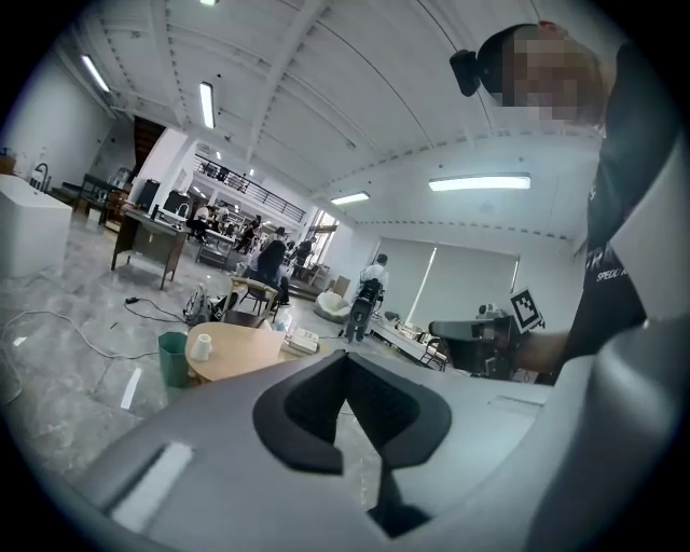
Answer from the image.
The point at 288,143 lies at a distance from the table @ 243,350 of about 3.45 m.
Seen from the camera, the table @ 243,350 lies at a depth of 0.73 m.
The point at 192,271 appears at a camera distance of 2.44 m.
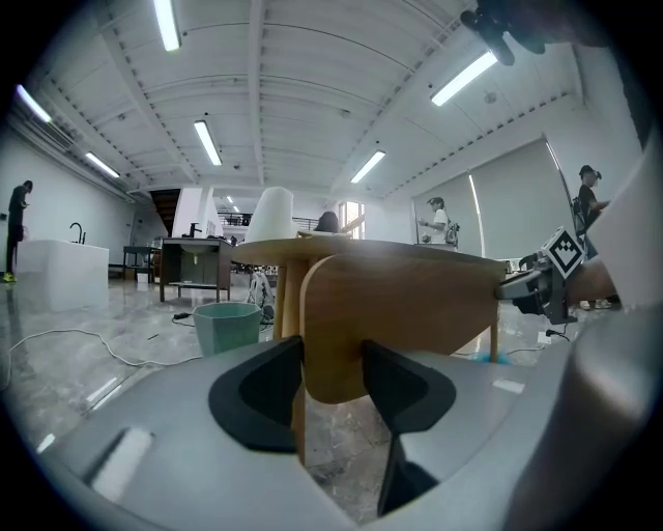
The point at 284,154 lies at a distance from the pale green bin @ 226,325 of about 3.68 m.
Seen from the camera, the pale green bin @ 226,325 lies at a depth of 0.37 m.
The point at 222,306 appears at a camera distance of 0.53 m.
